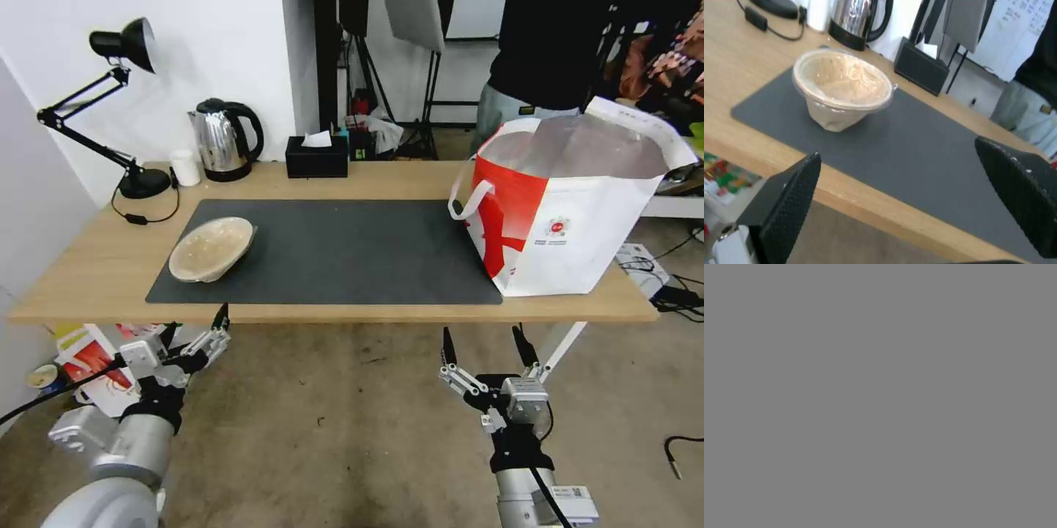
> If I'm looking through this camera, how far away is the tan bowl seen at (843, 88)?
[A] 38.2cm [B] 17.8cm [C] 8.3cm
A
> What's the 3D distance the tan bowl seen at (843, 88) to the surface at (783, 76)?
[A] 3.6cm [B] 6.5cm [C] 1.9cm [D] 11.9cm
D
> How far from the camera would you say the surface at (849, 19) is?
[A] 103.2cm [B] 65.6cm
B
> Judging by depth only, is the surface at (835, 245) nearer to the viewer than the surface at (783, 76)?
[A] Yes [B] No
B
> Straight-line distance, the surface at (1005, 214) to the surface at (748, 167)?
[A] 45.1cm [B] 10.0cm [C] 21.2cm
A
> How far does the surface at (1005, 214) lie from the point of view of this shot?
[A] 37.7cm [B] 55.4cm
A
> Compute the depth of the surface at (1015, 84) in camera coordinates.
[A] 114.9cm [B] 26.5cm [C] 55.2cm
A
